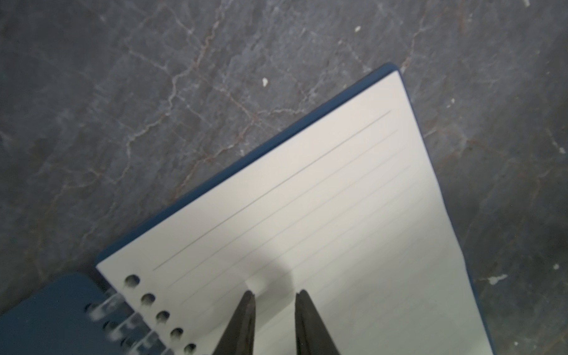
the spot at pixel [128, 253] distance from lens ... 81 millimetres
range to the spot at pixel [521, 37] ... 115 millimetres
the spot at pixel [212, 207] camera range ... 87 millimetres
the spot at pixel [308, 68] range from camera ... 89 millimetres
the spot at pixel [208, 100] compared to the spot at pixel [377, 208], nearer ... the spot at pixel [208, 100]
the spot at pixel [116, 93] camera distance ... 73 millimetres
